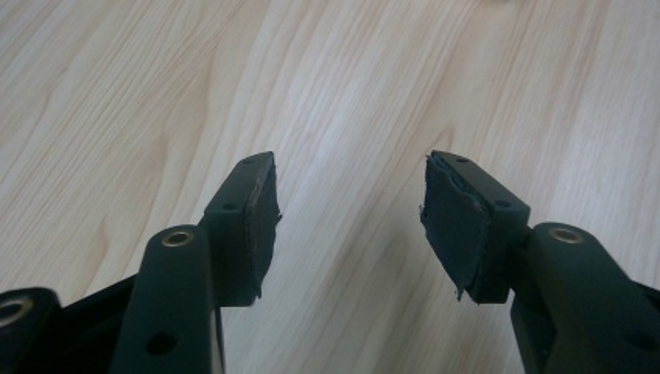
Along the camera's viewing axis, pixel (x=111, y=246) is 15.7 centimeters out.
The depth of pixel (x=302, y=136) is 15.5 centimeters.
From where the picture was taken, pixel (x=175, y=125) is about 17.5 centimeters away.
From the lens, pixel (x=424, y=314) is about 11.7 centimeters away.
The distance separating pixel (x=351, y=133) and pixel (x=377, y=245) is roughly 5.1 centimeters.
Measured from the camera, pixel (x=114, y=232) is 15.9 centimeters away.
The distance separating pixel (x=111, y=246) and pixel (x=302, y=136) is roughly 10.3 centimeters.
